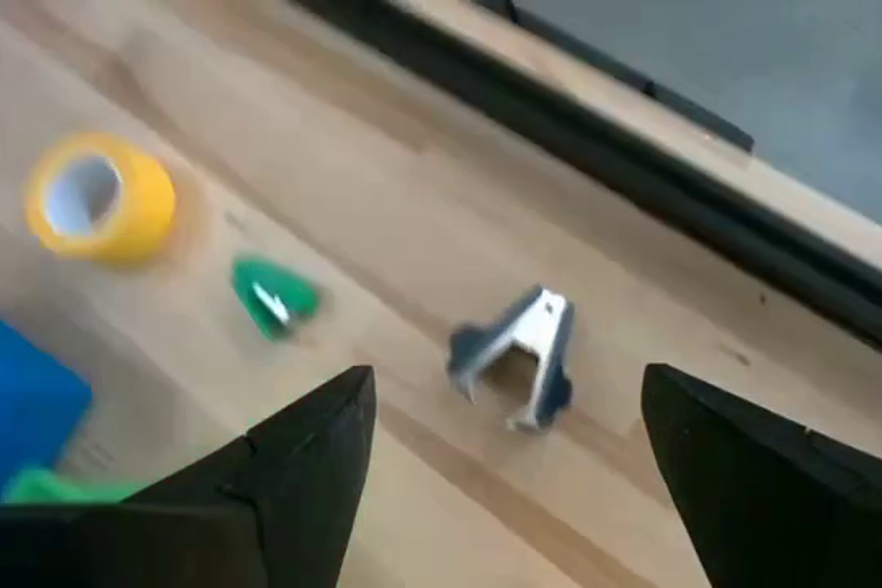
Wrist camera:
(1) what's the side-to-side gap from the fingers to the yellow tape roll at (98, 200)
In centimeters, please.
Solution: left: 19.1 centimeters
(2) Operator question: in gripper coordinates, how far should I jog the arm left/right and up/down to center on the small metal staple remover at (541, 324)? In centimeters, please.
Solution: right: 2.0 centimeters and down: 2.9 centimeters
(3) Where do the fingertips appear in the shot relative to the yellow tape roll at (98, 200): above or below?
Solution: below
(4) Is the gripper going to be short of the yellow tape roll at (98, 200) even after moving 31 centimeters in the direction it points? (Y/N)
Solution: N
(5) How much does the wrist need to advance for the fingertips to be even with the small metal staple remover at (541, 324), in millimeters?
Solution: about 98 millimeters
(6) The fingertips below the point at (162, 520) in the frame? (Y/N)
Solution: N
